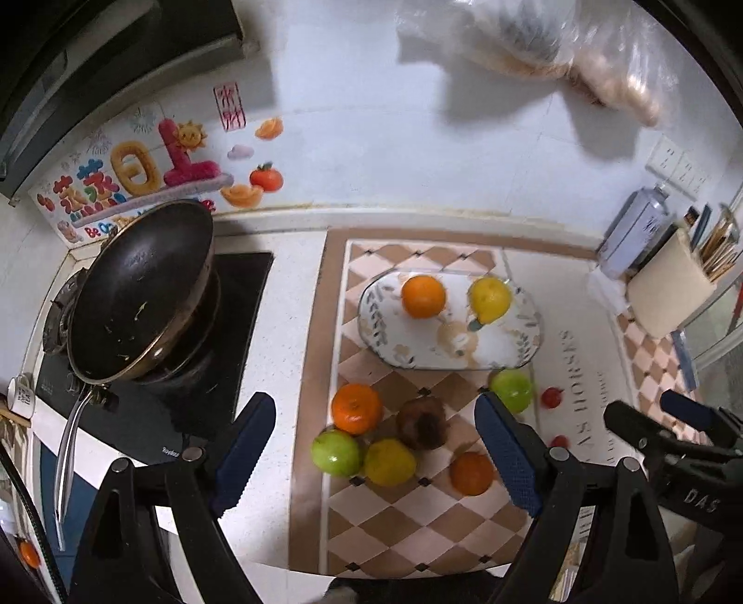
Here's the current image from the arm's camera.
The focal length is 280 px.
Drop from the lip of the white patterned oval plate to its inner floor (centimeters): 1.9
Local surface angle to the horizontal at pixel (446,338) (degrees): 1
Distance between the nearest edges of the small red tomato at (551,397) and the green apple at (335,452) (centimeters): 25.9
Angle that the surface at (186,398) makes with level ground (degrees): 1
